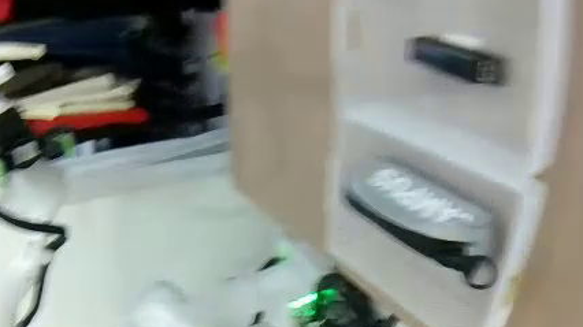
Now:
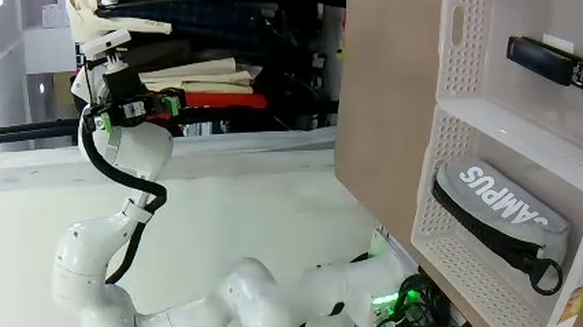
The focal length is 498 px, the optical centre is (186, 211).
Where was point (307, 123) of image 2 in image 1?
[188, 130]
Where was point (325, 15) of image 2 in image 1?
[194, 21]
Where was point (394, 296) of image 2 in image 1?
[312, 297]
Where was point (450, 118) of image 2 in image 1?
[355, 124]
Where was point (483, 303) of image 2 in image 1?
[416, 302]
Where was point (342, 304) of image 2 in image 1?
[262, 313]
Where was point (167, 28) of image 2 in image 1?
[39, 51]
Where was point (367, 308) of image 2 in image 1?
[286, 313]
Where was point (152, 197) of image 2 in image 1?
[52, 237]
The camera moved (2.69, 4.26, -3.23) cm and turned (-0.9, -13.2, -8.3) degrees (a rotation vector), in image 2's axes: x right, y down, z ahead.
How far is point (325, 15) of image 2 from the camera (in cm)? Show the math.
Match in image 1: (194, 21)
Lens distortion: too large to triangulate
Depth ≈ 303.0 cm
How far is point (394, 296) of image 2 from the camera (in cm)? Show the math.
Match in image 1: (312, 297)
Lens distortion: too large to triangulate
Depth ≈ 102.4 cm
